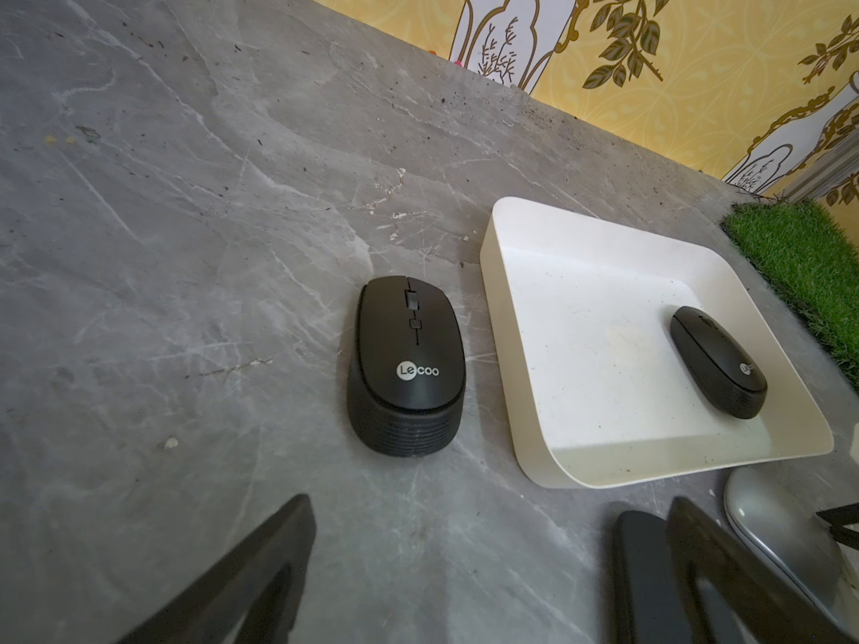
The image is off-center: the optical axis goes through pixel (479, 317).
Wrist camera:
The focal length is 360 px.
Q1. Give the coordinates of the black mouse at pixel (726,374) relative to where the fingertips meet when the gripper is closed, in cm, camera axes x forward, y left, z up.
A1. (19.1, -19.4, 0.5)

